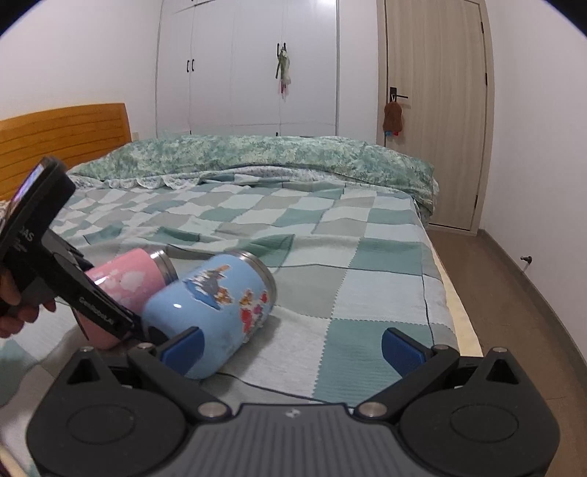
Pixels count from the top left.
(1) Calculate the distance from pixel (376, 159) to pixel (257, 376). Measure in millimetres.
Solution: about 869 mm
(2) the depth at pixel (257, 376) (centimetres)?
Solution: about 21.1 cm
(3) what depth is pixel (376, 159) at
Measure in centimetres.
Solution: about 87.7 cm
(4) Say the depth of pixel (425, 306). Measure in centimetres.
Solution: about 27.2 cm
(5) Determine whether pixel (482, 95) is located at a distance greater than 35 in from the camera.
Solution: yes
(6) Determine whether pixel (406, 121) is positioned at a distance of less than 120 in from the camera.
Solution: yes
